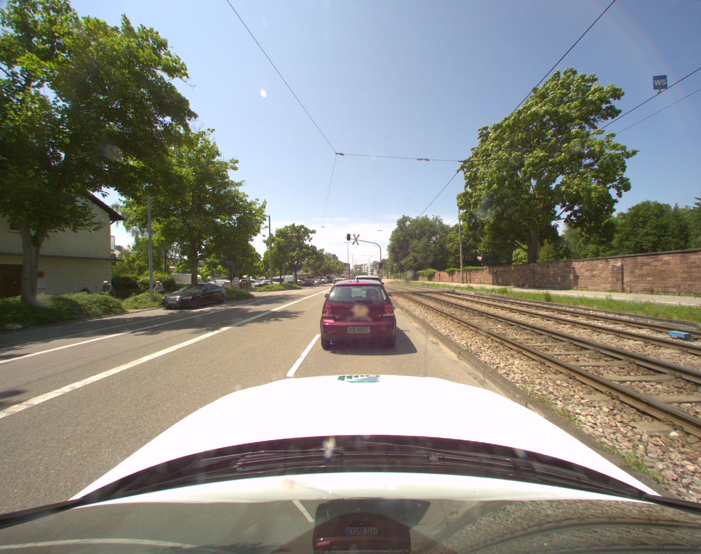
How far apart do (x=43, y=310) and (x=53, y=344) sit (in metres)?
5.12

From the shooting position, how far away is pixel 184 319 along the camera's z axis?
10.7 meters

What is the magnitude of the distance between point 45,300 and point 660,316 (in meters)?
21.7

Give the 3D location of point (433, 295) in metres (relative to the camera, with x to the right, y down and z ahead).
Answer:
(5.99, 1.53, 20.23)

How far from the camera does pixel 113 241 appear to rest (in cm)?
2024

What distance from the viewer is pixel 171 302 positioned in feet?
48.4

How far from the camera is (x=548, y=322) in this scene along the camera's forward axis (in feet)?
27.0

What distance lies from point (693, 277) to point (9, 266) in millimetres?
34565

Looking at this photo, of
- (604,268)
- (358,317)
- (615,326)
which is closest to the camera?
(358,317)

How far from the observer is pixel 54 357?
5500 mm

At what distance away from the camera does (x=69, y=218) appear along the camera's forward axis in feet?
37.5

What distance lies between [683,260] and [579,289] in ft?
19.2

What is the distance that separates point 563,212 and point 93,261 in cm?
3643

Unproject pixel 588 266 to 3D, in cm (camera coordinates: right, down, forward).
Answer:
(1488, -54, 1674)

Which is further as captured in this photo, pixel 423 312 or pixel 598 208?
pixel 598 208

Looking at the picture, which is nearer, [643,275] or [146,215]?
[643,275]

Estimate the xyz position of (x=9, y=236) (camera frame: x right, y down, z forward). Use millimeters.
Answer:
(-19665, -2175, 14894)

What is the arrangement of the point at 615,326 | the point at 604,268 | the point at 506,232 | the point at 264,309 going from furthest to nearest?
the point at 506,232 > the point at 604,268 > the point at 264,309 > the point at 615,326

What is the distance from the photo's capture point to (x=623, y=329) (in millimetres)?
7144

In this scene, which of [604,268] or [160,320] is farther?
[604,268]

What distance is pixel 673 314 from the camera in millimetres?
7396

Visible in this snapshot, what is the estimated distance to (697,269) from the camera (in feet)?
37.1

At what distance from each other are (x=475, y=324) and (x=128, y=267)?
3136 cm
